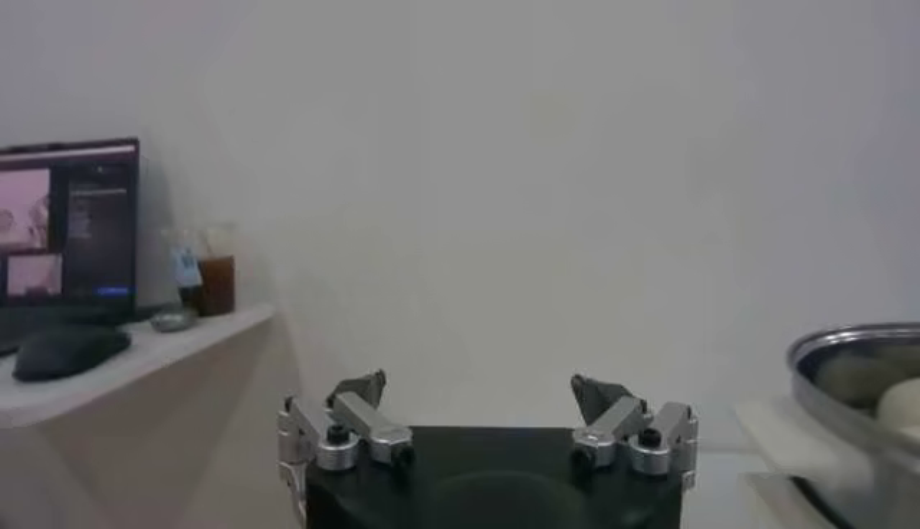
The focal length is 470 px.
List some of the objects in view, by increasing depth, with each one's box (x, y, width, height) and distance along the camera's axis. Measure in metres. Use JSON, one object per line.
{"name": "metal pot", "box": [788, 323, 132, 206], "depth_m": 0.243}
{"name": "black computer mouse", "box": [13, 325, 118, 57], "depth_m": 0.446}
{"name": "small bottle", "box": [164, 230, 40, 85], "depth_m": 0.628}
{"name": "cup of brown liquid", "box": [170, 223, 66, 93], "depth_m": 0.638}

